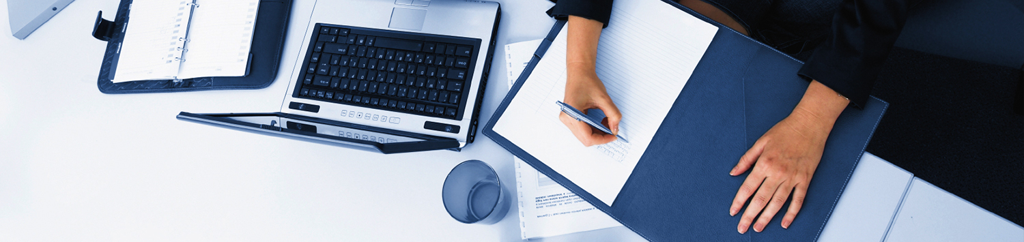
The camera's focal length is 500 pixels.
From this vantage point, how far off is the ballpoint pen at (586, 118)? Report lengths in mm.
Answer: Approximately 709 millimeters.
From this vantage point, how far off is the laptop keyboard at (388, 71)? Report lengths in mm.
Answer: Approximately 932 millimeters.
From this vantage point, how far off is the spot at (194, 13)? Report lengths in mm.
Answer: Approximately 1014 millimeters.
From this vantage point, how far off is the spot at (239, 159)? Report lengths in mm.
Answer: Approximately 977 millimeters.
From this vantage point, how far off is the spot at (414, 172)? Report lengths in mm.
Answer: Approximately 908 millimeters.
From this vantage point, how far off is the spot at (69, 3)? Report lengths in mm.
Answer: Approximately 1130 millimeters.
